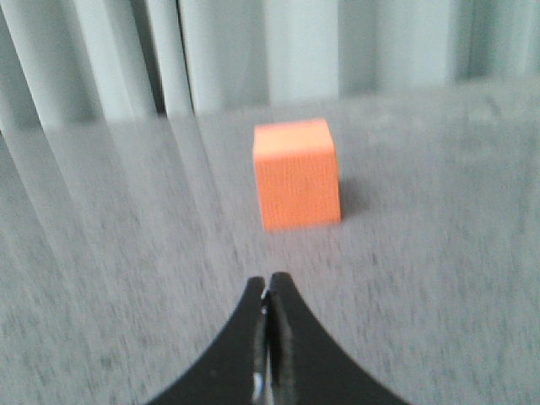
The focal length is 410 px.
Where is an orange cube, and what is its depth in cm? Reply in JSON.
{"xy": [297, 172], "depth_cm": 29.6}
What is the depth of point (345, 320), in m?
0.23
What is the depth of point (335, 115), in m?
0.56
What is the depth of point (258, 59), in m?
0.63
